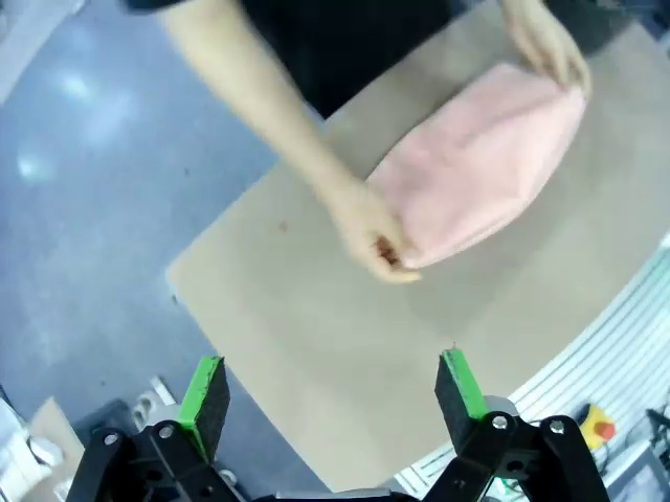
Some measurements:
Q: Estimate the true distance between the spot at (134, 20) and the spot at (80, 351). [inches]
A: 82.0 inches
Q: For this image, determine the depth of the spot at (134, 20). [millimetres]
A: 1854 millimetres
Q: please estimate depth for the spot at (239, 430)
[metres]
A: 1.645 metres
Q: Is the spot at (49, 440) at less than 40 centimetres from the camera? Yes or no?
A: no
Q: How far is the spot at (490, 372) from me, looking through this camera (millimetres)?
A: 612 millimetres
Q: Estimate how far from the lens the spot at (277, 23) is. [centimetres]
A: 49.6 centimetres
